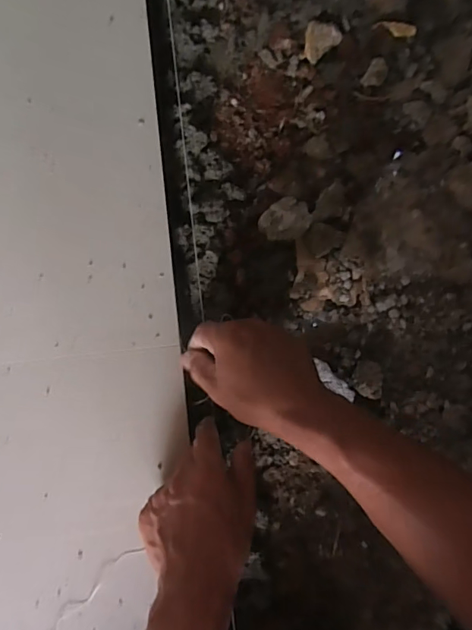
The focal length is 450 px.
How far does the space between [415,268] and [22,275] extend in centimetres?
36.6

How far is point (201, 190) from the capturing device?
416mm

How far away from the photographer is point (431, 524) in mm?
255

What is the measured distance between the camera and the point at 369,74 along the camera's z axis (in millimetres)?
422

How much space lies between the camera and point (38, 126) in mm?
378

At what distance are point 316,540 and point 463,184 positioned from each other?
365mm

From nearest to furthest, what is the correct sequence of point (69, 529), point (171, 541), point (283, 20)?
point (171, 541)
point (69, 529)
point (283, 20)

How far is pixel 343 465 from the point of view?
27.8 centimetres

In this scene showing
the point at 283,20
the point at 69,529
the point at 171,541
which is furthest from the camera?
the point at 283,20

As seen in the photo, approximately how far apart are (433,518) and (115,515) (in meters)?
0.252

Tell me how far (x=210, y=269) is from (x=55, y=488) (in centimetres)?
22.7

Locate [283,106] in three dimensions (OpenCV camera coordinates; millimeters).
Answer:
(45, -199, 426)

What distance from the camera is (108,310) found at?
1.258 ft

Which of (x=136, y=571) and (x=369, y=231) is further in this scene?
(x=369, y=231)

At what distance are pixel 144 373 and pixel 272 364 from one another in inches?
5.05

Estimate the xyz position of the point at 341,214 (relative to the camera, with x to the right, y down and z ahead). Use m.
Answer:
(0.101, -0.096, 0.428)

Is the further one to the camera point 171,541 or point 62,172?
point 62,172

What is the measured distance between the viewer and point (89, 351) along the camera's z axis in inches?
14.97

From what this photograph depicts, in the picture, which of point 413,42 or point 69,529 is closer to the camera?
point 69,529

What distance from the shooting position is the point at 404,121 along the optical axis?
433mm

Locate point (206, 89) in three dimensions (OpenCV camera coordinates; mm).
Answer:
(-28, -214, 422)

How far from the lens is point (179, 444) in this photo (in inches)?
15.03
